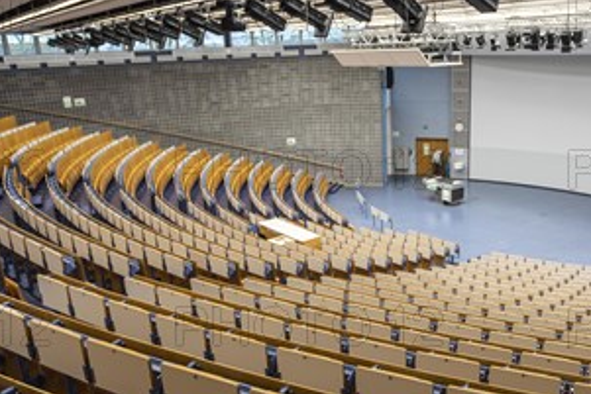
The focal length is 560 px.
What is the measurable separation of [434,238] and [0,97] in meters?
12.0

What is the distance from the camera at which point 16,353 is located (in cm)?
388

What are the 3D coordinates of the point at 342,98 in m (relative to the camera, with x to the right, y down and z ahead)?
(1.57, -3.10, 17.81)

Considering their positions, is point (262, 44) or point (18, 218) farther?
point (262, 44)

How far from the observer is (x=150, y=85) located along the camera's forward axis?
683 inches

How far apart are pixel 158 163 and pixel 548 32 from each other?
9606mm

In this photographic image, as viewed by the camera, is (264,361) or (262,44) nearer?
(264,361)

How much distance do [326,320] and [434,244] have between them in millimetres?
6155

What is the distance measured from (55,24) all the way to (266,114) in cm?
672

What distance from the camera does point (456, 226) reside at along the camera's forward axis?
1352cm

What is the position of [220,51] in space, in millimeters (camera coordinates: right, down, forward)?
(-2153, -4357, 17466)

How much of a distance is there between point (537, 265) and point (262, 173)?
28.0ft

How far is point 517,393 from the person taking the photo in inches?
129

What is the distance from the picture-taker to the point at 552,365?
4.08 m

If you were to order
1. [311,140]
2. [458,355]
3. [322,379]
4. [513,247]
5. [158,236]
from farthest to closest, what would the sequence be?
[311,140] → [513,247] → [158,236] → [458,355] → [322,379]

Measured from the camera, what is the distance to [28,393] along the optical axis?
2.86 m

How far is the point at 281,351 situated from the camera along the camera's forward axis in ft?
11.8

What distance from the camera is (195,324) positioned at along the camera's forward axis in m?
4.19

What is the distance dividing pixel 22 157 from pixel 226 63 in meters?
7.98

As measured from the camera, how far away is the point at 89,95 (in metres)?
16.9

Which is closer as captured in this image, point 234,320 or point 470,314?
point 234,320

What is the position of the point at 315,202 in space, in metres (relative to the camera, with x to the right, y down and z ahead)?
(0.60, 0.18, 15.38)

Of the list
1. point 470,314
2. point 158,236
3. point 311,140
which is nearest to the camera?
point 470,314
